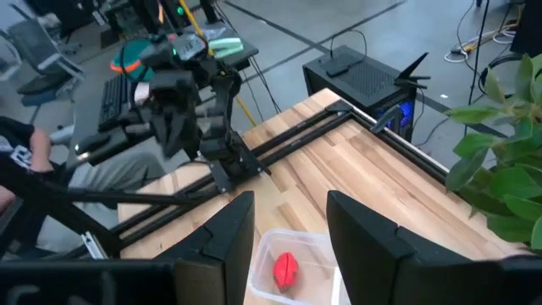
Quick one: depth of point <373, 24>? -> ~3043 mm
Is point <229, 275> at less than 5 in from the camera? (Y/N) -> Y
